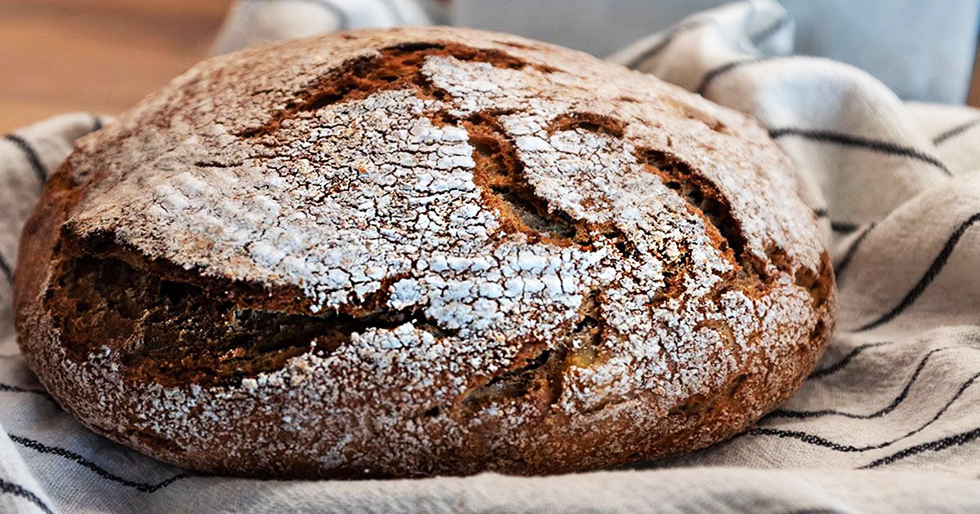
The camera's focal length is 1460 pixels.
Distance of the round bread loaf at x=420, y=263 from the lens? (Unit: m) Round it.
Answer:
0.42 m
